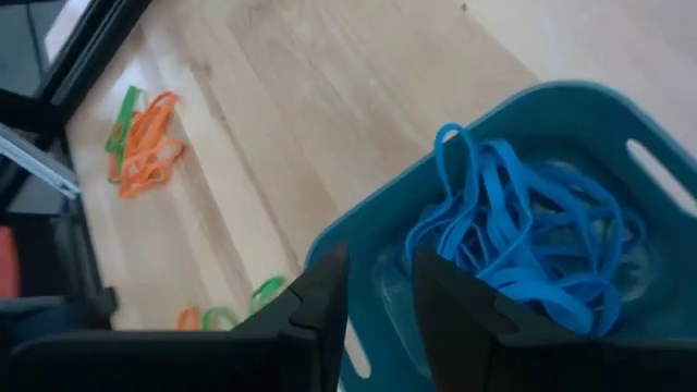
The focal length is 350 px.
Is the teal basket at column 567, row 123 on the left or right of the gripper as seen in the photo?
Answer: Right
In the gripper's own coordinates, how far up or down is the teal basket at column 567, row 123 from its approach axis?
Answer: Up 3.3 cm
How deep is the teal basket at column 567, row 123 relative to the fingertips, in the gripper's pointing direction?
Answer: About 5.1 cm
